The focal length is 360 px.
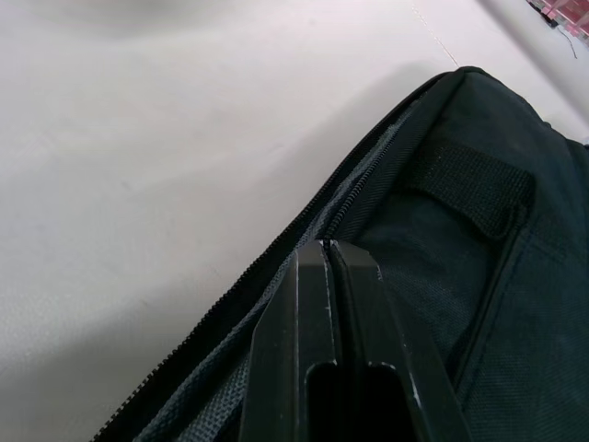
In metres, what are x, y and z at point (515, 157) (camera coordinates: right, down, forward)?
(0.092, -0.026, 0.148)

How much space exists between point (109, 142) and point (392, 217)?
0.098m

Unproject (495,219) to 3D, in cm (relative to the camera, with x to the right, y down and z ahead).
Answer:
(7.3, 0.0, 13.0)

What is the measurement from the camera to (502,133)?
160mm

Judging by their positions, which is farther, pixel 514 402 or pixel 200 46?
pixel 200 46

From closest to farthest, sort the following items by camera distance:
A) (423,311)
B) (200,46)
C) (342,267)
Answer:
(342,267), (423,311), (200,46)

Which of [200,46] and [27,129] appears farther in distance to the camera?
[200,46]

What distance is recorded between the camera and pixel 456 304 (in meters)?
0.109

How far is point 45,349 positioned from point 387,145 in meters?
0.124

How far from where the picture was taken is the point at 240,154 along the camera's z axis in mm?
137

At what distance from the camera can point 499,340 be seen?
0.104m

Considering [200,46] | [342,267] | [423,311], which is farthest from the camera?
[200,46]

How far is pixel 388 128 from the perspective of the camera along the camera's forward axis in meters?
0.155

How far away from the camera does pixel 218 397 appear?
0.074m

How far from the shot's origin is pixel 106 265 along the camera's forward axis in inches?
4.03

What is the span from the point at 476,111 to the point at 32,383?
190 millimetres

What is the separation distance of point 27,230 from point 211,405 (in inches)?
2.77

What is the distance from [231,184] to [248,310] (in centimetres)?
5.1

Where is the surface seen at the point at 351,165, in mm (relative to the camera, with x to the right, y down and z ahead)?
(23, -21, 145)

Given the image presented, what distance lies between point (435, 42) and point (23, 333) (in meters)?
0.272

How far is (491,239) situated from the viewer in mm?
126

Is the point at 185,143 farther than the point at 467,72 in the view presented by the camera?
No

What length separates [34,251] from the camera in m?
0.097
